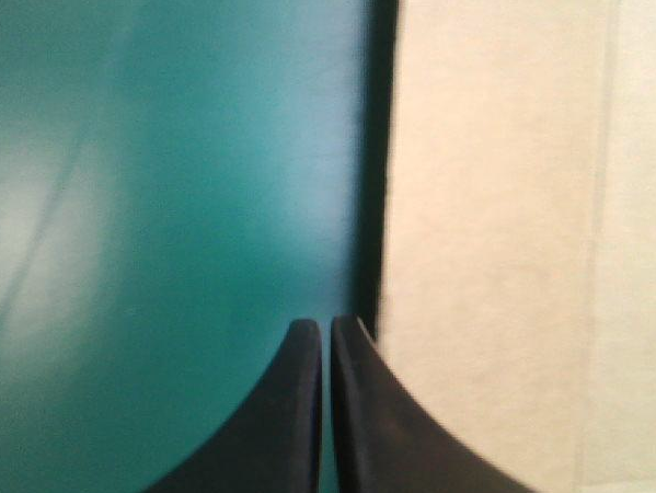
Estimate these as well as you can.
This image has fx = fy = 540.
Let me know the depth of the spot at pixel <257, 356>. Around 211 mm.
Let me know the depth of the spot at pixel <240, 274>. Around 208 mm.
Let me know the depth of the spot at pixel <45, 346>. Around 201 mm.
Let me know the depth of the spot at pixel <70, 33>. Around 194 mm.
